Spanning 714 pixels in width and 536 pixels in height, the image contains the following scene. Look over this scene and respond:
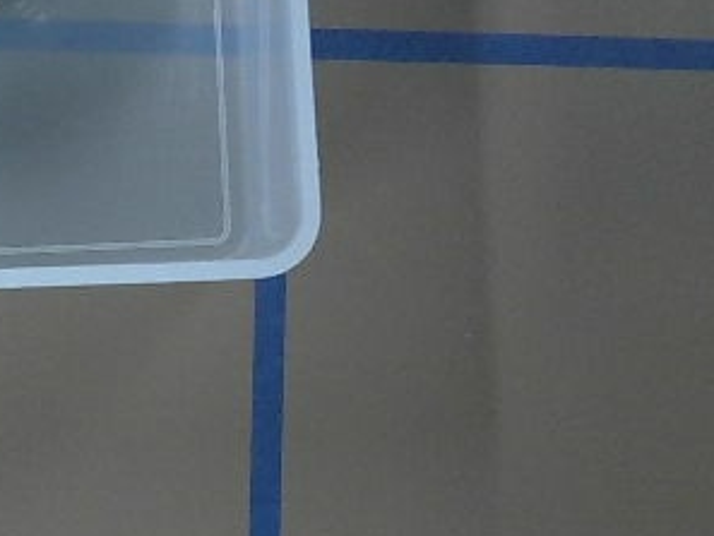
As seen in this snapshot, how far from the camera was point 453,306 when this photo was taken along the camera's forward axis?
364 mm

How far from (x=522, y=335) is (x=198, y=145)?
0.120 meters

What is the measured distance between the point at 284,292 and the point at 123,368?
57 mm

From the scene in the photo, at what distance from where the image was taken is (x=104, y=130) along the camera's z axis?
1.147 ft

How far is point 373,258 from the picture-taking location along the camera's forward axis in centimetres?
36.1

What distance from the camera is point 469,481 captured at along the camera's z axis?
0.362m

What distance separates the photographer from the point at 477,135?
14.52 inches

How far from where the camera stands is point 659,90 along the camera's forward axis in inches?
14.92

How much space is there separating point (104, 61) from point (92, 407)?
0.110 m

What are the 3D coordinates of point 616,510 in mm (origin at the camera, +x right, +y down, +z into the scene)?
(82, 78, 369)

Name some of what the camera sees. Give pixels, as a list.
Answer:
- box [256,99]

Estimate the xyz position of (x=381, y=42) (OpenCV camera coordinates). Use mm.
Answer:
(7, -72, 366)

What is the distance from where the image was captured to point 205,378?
0.350m

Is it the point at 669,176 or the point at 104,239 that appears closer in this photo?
the point at 104,239

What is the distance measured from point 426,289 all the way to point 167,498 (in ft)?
0.348

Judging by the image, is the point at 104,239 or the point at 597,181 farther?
the point at 597,181

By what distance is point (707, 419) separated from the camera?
375 mm
